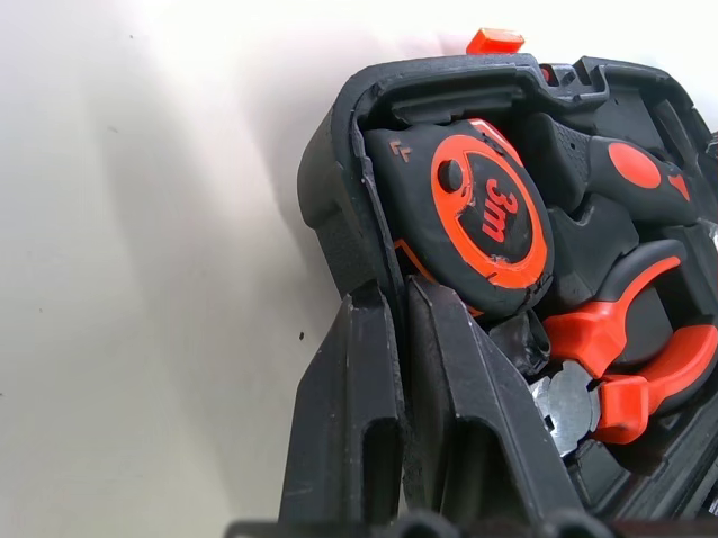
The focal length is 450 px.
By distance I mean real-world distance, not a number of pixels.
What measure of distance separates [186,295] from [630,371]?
0.14 metres

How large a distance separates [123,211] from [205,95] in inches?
1.69

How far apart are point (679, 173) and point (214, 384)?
20.1 cm

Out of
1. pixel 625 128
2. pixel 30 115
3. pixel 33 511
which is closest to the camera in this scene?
pixel 33 511

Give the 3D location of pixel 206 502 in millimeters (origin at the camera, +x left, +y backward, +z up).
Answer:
(34, -97, -52)

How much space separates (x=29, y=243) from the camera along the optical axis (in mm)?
97

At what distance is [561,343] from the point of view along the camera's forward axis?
0.417 feet

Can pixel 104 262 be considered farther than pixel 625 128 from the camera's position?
No

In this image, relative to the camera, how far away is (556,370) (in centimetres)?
12.1

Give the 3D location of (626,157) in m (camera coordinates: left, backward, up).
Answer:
(-0.097, -0.160, 0.041)

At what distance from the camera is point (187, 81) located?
126mm

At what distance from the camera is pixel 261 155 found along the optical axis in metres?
0.13

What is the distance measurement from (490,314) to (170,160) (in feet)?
0.30

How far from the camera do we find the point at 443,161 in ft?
0.35

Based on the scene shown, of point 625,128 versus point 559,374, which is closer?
point 559,374

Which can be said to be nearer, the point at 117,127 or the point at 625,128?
the point at 117,127

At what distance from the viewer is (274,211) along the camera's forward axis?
0.13 m

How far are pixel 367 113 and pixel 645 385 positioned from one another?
0.11m

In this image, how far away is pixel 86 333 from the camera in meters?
0.10

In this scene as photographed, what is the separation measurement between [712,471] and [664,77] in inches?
7.02

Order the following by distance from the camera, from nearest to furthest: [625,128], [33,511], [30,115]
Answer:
[33,511] → [30,115] → [625,128]

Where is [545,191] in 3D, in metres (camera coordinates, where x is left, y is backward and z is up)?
(-0.060, -0.144, 0.025)

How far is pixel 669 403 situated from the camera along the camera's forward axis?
0.14m
